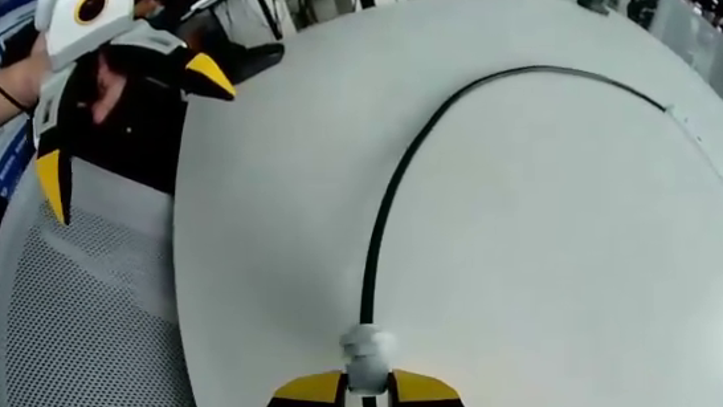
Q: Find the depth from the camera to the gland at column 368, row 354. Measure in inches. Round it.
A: That's 4 inches.
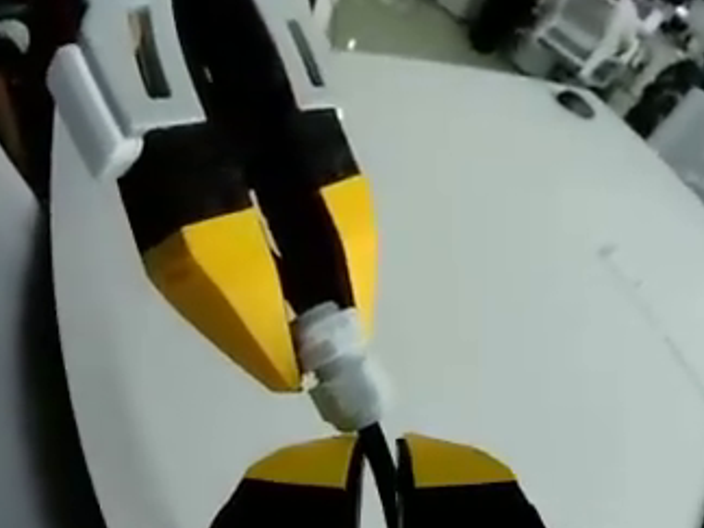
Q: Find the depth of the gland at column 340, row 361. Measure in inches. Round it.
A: That's 4 inches.
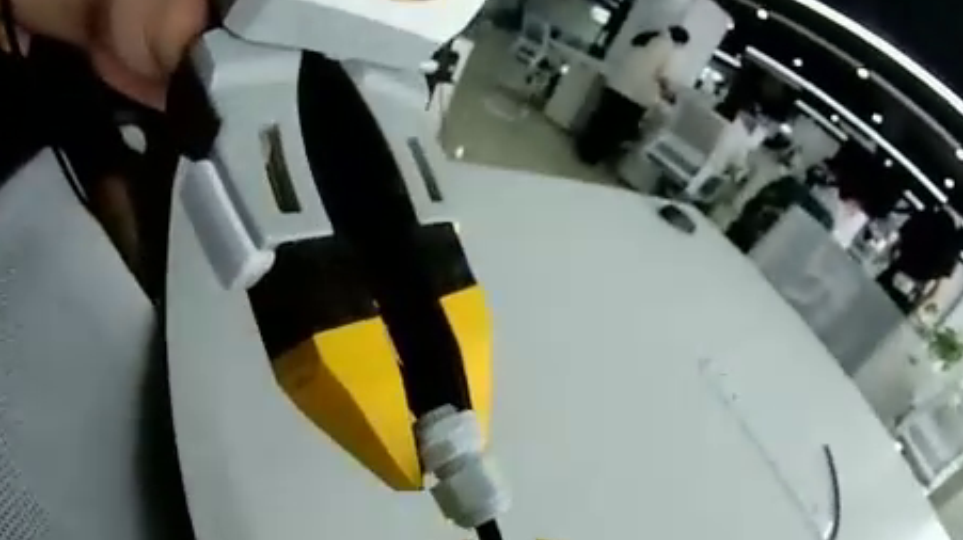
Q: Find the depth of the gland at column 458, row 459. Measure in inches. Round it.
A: That's 4 inches.
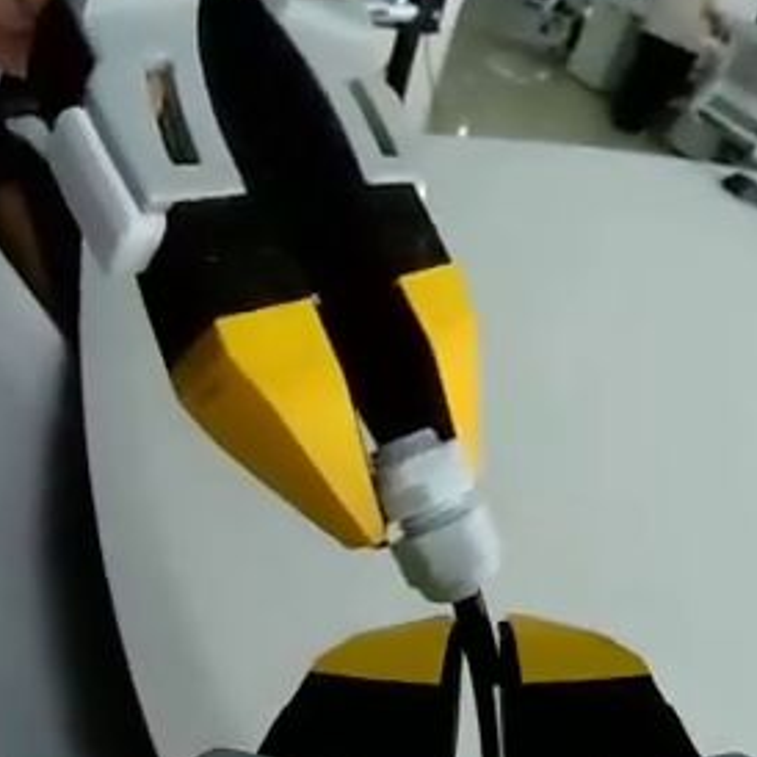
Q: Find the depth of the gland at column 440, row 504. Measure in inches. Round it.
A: That's 4 inches.
